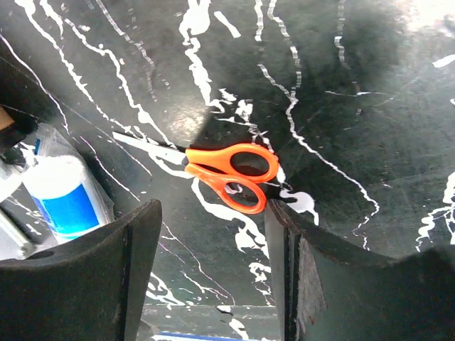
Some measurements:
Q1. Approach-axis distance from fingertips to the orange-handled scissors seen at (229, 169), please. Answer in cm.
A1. 0.9 cm

